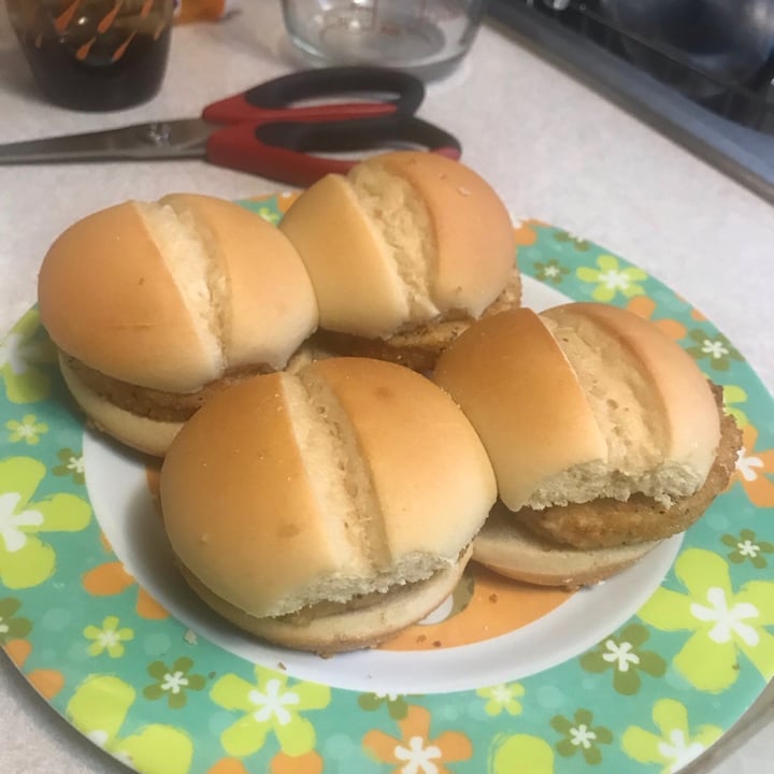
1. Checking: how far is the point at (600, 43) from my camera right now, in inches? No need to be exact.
That's 24 inches.
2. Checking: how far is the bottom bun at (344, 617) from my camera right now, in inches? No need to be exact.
That's 12 inches.
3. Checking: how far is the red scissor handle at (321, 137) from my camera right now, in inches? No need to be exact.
That's 19 inches.
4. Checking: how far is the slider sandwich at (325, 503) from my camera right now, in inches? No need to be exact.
That's 12 inches.
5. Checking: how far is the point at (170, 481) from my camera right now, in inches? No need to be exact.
That's 12 inches.
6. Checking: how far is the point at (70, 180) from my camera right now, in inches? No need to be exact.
That's 19 inches.
